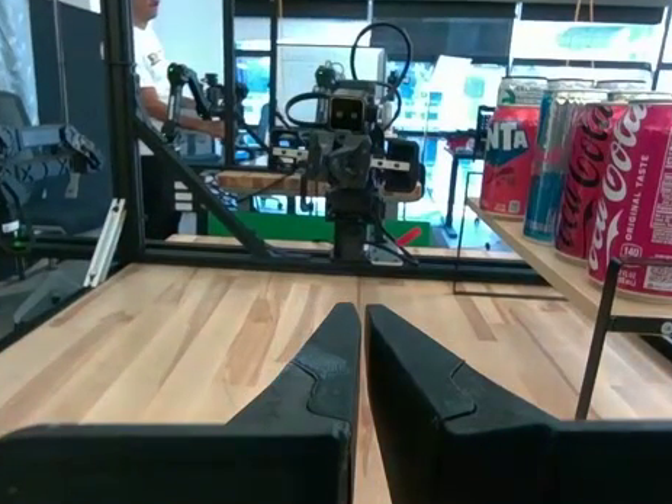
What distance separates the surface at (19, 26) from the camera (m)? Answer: 2.653 m
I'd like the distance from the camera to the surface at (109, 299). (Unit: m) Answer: 0.588 m
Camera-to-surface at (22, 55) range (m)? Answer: 2.694 m
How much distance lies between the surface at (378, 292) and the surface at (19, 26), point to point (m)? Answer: 3.077 m
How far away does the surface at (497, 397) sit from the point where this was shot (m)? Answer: 0.065 m
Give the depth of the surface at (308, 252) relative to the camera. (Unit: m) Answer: 0.761 m
